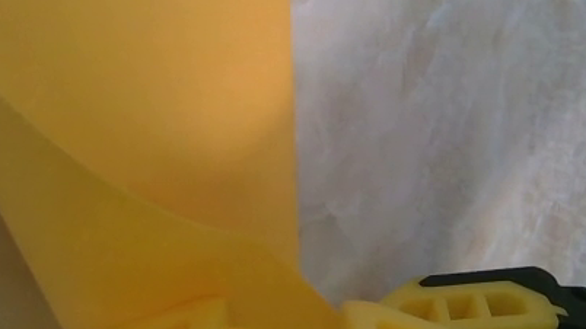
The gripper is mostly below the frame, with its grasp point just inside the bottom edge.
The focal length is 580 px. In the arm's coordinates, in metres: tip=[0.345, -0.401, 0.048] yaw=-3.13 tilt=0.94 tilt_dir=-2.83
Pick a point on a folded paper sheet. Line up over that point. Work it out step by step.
Folded paper sheet: pixel (145, 98)
Where the gripper would land: (245, 308)
Error right in the picture ≈ -0.007 m
Error up in the picture ≈ 0.036 m
Picture right, in the arm's axes = (cos(yaw), sin(yaw)) = (cos(-3.13), sin(-3.13)) = (-1.000, -0.012)
Picture up, in the arm's axes = (-sin(yaw), cos(yaw)) = (0.012, -1.000)
Move = error right * picture right + error up * picture up = -0.007 * (-1.000, -0.012) + 0.036 * (0.012, -1.000) = (0.007, -0.036) m
Goal = tip + move = (0.345, -0.401) + (0.007, -0.036) = (0.352, -0.437) m
Length of the move = sqrt(0.007^2 + (-0.036)^2) = 0.037 m
Lined up before the move (within 0.02 m)? 0.037 >= 0.02, so no
